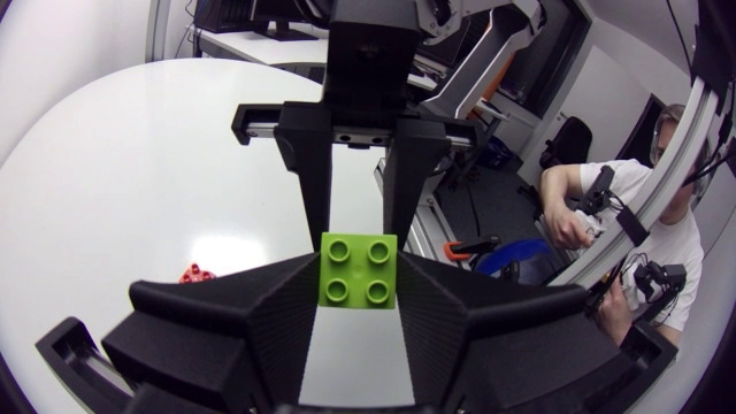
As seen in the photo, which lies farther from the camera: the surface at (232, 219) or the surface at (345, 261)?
The surface at (232, 219) is farther.
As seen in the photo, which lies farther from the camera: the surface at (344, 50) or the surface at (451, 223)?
The surface at (451, 223) is farther.
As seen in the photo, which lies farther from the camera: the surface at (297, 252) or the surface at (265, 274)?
The surface at (297, 252) is farther.
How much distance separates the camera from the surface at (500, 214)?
Looks like 201.4 centimeters.
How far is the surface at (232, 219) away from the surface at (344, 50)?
Around 27.8 centimeters, point to point.
